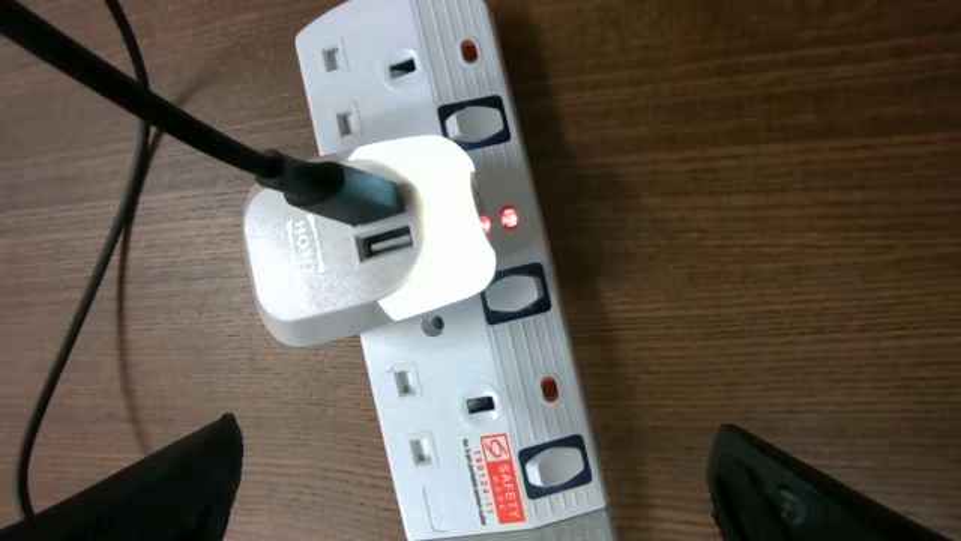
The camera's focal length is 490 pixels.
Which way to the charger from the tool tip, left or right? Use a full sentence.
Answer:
With the gripper as reference, the charger sits to the left.
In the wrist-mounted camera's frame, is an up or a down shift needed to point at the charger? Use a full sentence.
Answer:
In image space, the end effector points at the charger after moving up.
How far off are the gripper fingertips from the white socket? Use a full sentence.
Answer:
The gap from the gripper tips to the white socket is around 2.4in.
